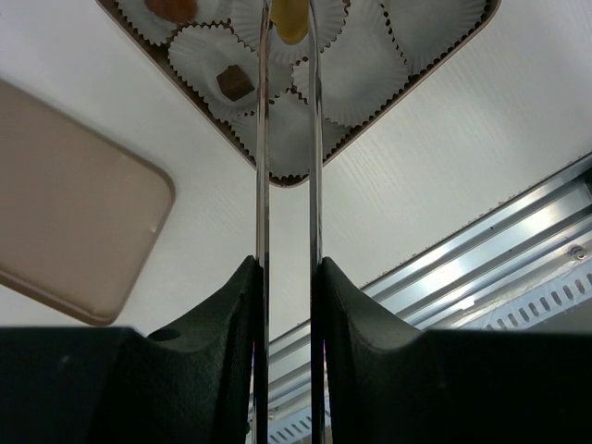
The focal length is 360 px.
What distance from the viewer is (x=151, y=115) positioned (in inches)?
11.62

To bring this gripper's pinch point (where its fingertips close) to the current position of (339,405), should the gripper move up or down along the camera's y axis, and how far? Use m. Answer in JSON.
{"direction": "down", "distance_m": 0.023}

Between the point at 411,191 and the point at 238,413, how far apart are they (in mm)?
261

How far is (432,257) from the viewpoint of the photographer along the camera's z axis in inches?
13.05

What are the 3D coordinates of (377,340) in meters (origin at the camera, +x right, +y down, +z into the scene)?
(0.015, 0.022, 0.069)

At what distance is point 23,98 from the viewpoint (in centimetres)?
29.2

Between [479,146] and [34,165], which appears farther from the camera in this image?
[34,165]

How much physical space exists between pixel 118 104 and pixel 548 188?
0.36m

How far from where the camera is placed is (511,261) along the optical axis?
0.33 metres

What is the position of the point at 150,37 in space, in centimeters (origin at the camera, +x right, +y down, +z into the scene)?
(-10.1, -12.8, 24.7)

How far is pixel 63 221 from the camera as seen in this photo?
0.34m

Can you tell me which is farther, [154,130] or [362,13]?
[154,130]

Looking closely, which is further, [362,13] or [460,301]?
[460,301]

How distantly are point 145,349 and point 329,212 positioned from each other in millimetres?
284

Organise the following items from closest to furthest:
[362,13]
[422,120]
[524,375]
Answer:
[524,375], [362,13], [422,120]

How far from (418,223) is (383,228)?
0.101 feet

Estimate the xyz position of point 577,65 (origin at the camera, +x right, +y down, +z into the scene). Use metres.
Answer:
(0.208, -0.118, 0.266)

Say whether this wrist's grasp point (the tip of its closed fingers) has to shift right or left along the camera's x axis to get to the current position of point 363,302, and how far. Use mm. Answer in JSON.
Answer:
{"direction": "right", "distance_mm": 21}

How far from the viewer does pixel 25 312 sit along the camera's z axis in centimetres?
37.8

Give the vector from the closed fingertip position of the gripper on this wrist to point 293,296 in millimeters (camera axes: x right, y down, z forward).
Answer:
(0, 52, 205)

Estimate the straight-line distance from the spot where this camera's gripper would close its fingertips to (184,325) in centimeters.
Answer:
7.1

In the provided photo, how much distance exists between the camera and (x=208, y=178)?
0.31m

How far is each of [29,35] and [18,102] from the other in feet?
0.17

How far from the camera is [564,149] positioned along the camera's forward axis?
0.948ft

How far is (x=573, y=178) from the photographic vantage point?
29.8cm

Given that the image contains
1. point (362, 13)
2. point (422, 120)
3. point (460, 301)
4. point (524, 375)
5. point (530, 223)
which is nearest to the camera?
point (524, 375)

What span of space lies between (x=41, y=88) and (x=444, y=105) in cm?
32.3
